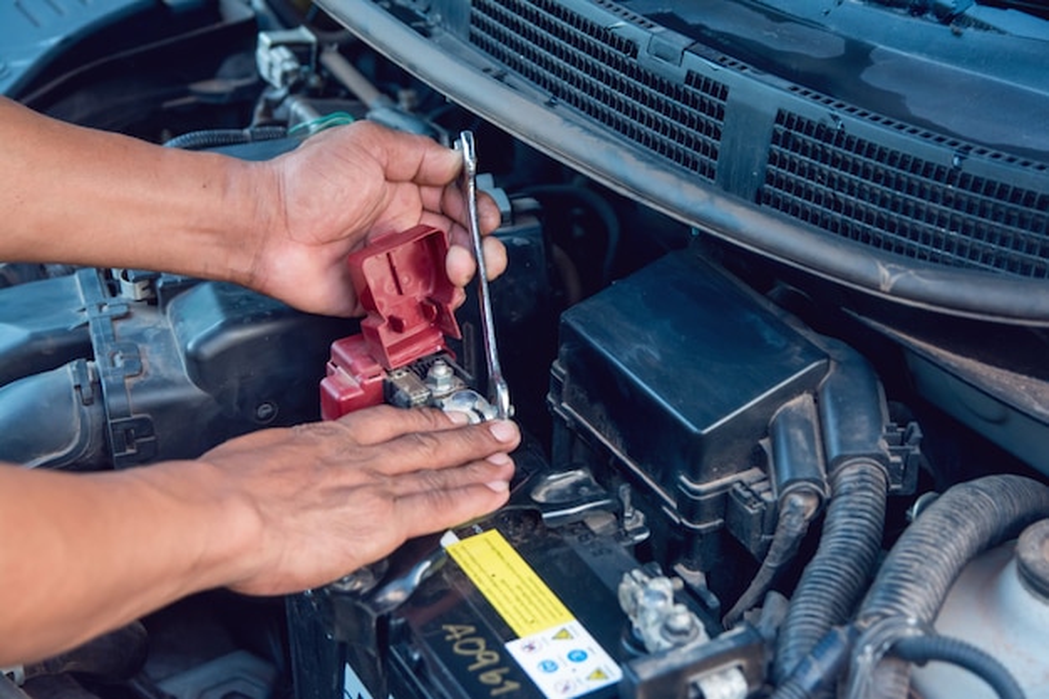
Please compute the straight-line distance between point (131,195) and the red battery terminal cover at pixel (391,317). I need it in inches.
Close to 6.7 inches.

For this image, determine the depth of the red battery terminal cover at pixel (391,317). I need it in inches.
The depth is 41.2 inches.

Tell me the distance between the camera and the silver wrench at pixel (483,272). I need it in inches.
I'd say 41.3 inches.

